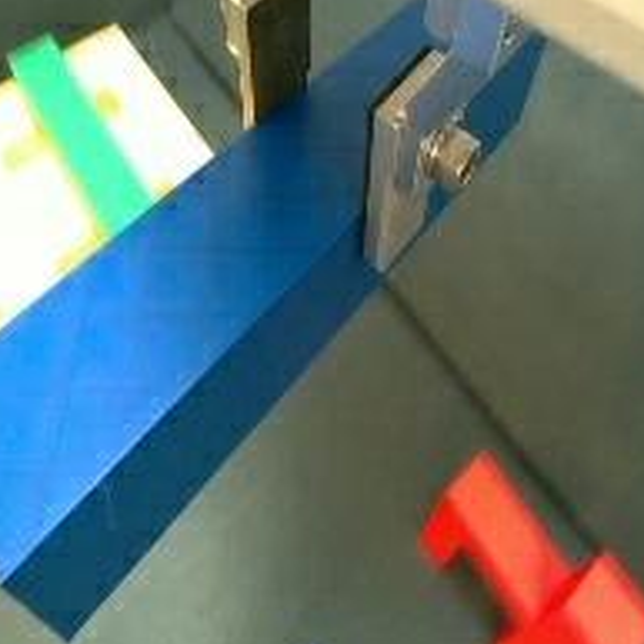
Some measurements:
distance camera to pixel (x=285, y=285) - 0.125 m
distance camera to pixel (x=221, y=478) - 0.356 m
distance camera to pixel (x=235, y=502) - 0.350 m
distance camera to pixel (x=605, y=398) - 0.346 m
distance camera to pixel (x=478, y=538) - 0.287 m
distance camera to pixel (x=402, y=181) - 0.125 m
